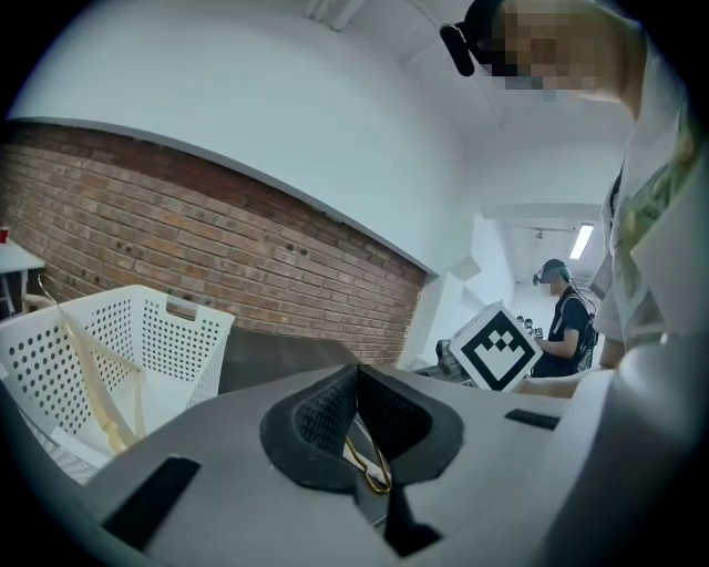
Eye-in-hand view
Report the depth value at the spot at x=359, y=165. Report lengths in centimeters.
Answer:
75.4
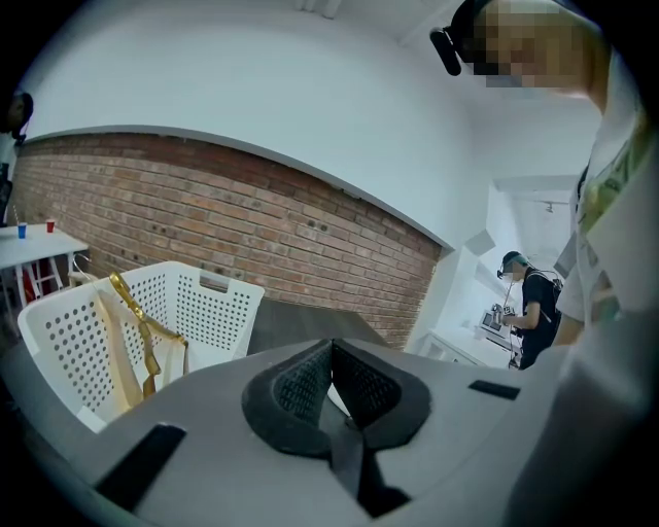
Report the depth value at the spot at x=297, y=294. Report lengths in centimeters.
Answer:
83.4
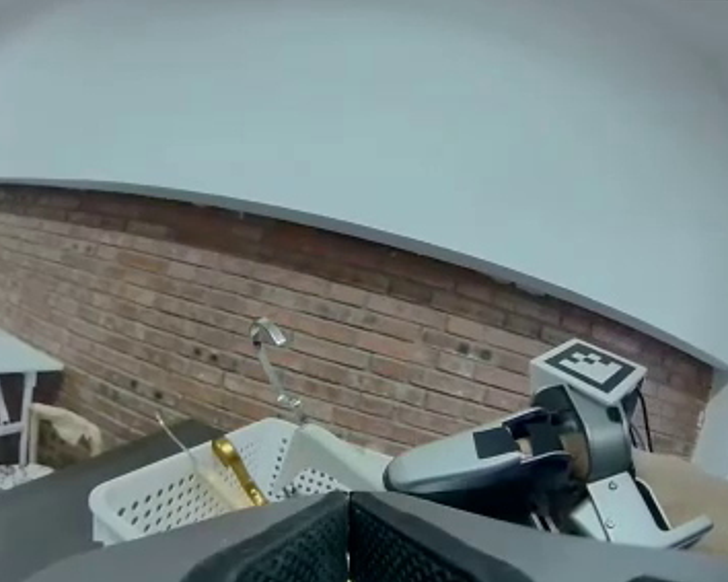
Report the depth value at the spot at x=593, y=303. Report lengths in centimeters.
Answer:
80.0
